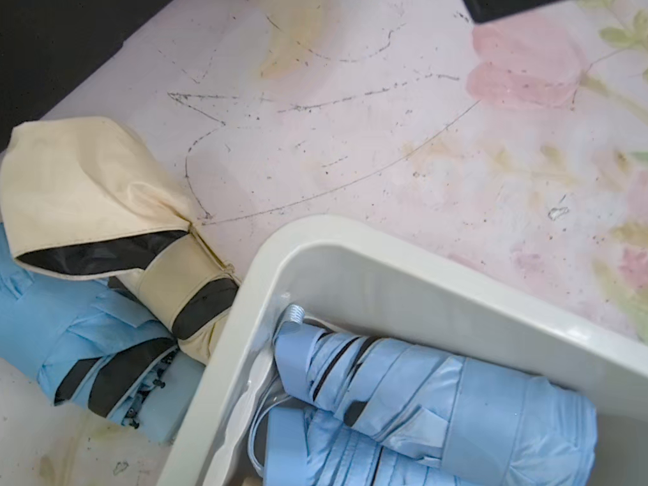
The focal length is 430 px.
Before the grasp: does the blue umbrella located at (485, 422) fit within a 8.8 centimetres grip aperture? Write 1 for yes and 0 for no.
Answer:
1
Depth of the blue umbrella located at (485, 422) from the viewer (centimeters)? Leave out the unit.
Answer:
19.5
